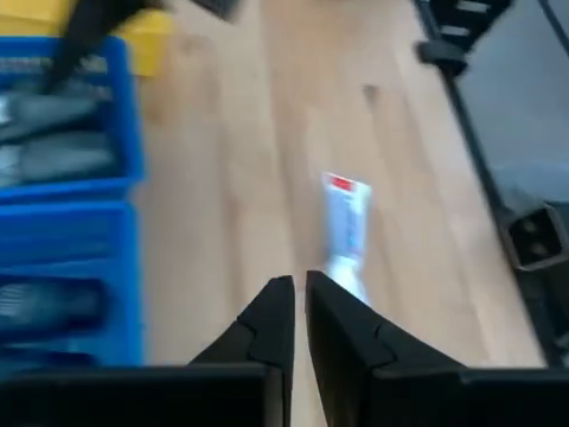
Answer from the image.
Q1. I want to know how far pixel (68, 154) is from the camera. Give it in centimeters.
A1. 22.3 centimeters

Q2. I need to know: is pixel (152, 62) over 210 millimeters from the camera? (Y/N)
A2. Y

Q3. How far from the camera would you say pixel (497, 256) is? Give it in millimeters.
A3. 326 millimeters

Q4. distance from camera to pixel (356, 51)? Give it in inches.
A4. 15.3 inches

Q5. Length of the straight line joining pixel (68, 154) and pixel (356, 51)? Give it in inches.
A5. 11.4 inches

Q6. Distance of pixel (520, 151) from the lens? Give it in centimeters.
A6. 126.2 centimeters

